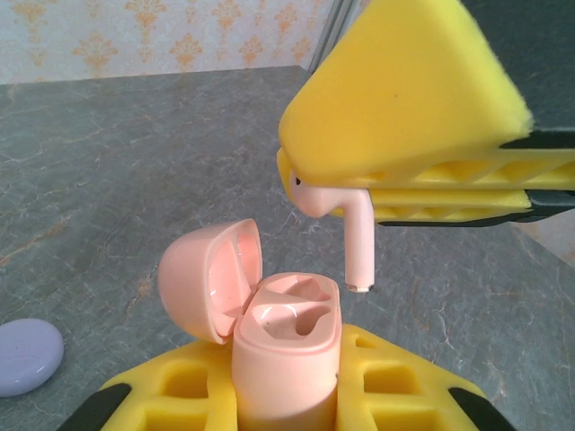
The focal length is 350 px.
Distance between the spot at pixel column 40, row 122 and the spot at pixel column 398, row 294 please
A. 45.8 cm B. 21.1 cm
A.
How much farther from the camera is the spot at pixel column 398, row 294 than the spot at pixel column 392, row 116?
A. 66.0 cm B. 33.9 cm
B.
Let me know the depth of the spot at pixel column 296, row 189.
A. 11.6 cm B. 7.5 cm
B.
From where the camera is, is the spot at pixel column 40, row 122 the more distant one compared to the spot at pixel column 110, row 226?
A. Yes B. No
A.
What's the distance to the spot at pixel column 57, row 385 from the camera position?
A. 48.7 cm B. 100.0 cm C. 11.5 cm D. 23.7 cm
D.
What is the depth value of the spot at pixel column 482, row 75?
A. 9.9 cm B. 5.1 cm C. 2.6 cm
B.
